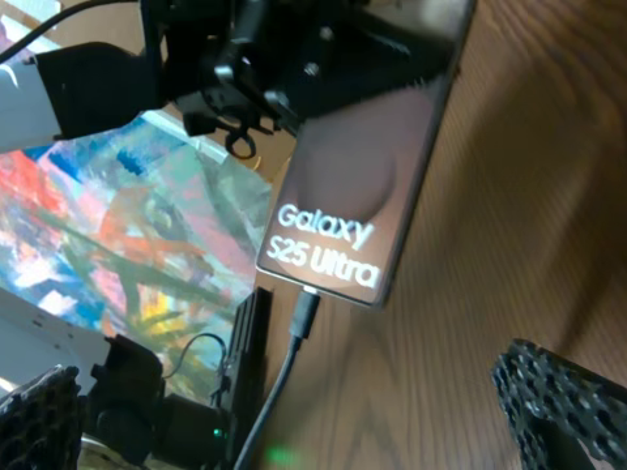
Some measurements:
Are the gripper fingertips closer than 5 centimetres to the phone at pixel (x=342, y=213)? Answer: nope
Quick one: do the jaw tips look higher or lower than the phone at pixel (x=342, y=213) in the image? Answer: lower
